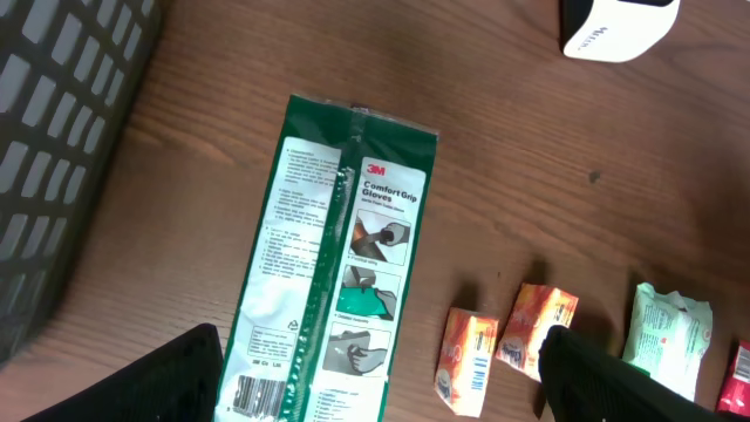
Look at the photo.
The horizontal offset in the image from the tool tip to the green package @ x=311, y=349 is 2.1in left.
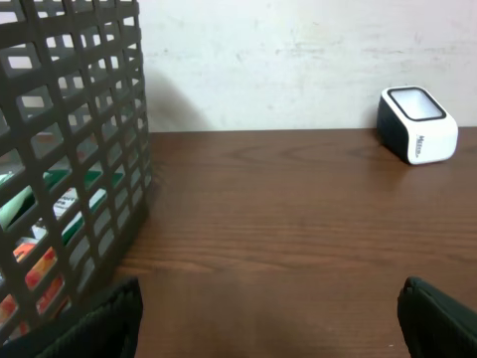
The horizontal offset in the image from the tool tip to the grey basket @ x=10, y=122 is 5.1in left.
